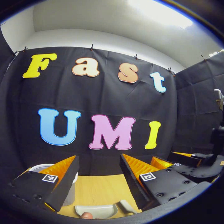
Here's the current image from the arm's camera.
> Which is nearest the camera out of pixel <104, 40> and pixel <68, 50>? Tell me briefly.
For pixel <104, 40> versus pixel <68, 50>, closer to the camera is pixel <68, 50>.
> Compute the depth of pixel <149, 181> in camera coordinates. I need it in centimeters. Tell me briefly.
Looking through the camera, pixel <149, 181> is about 5.5cm away.
> Range to pixel <105, 94> in centimeters? Tell me briefly.
In camera coordinates, pixel <105, 94> has a depth of 61.6cm.
> What's the camera depth reading for pixel <110, 91> in centimeters? Tell me briefly.
The distance from the camera to pixel <110, 91> is 62.7cm.
> I need the actual distance from pixel <121, 111> to pixel <106, 98>, not the on-screen one. I need it in centimeters. Tell me briefly.
The distance of pixel <121, 111> from pixel <106, 98> is about 13.5cm.
